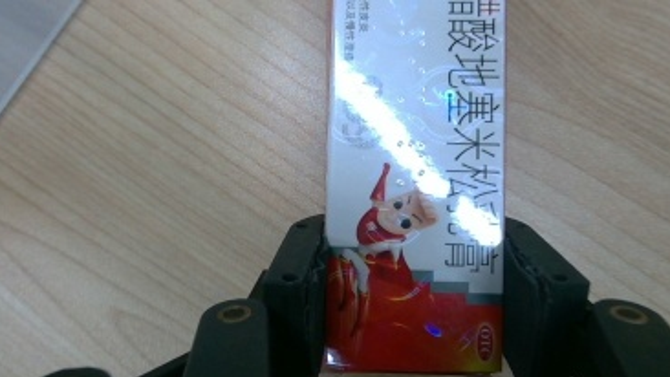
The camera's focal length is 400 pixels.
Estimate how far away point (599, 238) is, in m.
0.121
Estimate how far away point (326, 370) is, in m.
0.089
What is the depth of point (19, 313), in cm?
11.9
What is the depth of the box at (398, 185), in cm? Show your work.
Real span ≈ 3.9 cm
Endpoints: (328, 185), (502, 187)
Apparent span = √((502 − 328)² + (187 − 185)²) = 174 px
Depth = focal length × real span / apparent span = 400 × 3.9 / 174 = 9.0 cm
